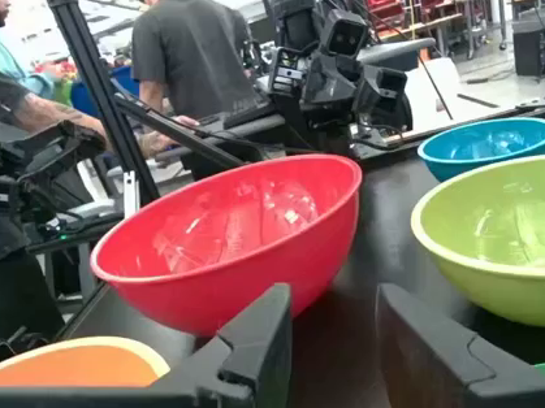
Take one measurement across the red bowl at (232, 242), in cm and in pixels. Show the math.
Real size ≈ 19.6 cm
Opposite edges: (101, 279), (356, 221)
Size in pixels = √((356 - 101)² + (279 - 221)²) = 262 px
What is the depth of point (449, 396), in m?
0.06
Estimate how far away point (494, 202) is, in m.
0.36
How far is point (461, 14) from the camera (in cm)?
348.2
